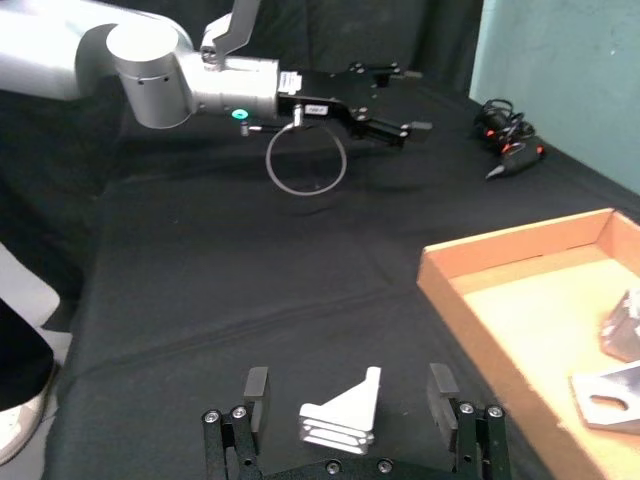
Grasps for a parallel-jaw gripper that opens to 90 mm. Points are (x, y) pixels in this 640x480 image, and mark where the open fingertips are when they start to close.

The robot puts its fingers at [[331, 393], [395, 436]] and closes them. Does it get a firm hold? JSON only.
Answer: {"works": true}

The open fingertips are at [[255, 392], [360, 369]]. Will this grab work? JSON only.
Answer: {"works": false, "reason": "slips"}

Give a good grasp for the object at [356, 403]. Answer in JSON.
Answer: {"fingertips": [[283, 443], [396, 414]]}

